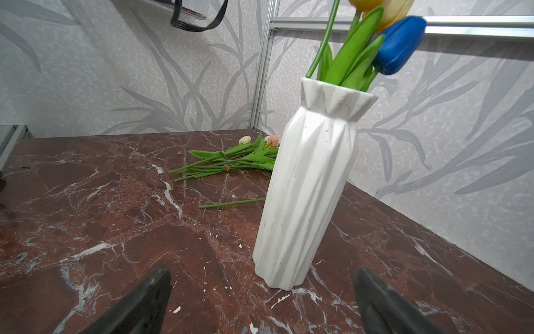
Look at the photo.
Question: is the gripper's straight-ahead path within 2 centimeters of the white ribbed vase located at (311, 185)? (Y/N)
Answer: N

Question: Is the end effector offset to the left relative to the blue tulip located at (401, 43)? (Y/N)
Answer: Y

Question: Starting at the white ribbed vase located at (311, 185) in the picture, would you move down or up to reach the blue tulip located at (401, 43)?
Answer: up

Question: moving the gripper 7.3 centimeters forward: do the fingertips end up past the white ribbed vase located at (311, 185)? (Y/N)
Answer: N

